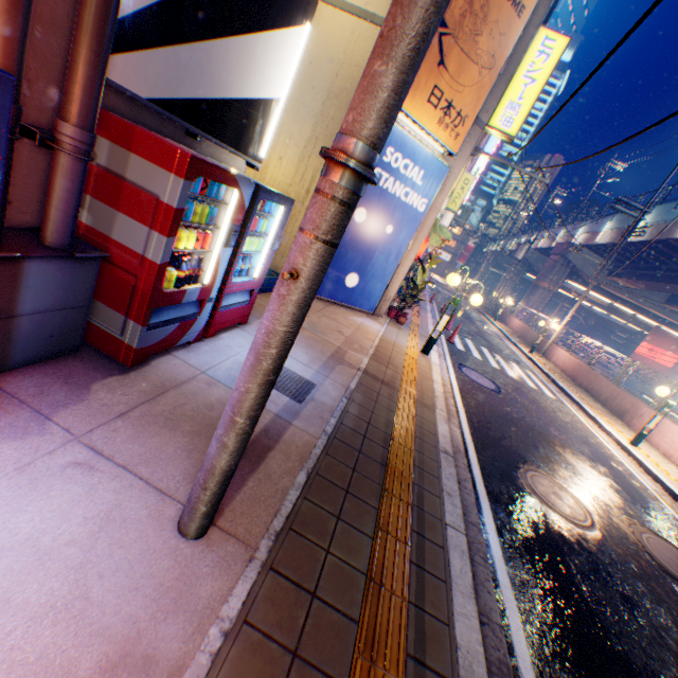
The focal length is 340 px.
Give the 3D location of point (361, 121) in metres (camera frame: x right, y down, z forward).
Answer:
(0.09, -0.89, 1.38)

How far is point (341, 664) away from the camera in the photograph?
1.94 metres

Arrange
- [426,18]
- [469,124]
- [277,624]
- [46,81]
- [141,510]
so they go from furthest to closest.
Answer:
1. [469,124]
2. [46,81]
3. [141,510]
4. [277,624]
5. [426,18]

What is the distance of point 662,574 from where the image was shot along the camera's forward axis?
4840 mm

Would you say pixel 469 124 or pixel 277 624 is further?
pixel 469 124

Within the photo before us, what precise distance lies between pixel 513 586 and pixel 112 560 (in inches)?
140

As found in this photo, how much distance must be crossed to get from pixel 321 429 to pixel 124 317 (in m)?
2.31

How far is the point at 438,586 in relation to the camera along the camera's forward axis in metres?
2.70

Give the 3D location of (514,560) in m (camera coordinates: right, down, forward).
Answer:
(1.91, 2.42, 3.70)

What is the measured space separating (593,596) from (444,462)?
2.02 meters

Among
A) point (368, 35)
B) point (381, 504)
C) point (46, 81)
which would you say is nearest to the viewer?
point (46, 81)

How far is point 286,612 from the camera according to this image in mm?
2045

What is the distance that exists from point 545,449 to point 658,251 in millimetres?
25598

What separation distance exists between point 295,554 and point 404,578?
0.90m

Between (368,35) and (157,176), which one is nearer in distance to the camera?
(157,176)

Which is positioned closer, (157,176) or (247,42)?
(157,176)

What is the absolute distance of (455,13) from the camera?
698 centimetres

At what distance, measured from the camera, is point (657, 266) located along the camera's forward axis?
24.7 m

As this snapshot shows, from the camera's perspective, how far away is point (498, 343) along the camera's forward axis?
19.6 metres

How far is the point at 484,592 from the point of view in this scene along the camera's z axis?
311 cm

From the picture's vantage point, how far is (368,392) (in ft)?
17.5

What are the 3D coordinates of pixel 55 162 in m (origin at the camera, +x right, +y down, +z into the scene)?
(-2.03, -1.26, 2.43)

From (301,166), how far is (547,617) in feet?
27.5
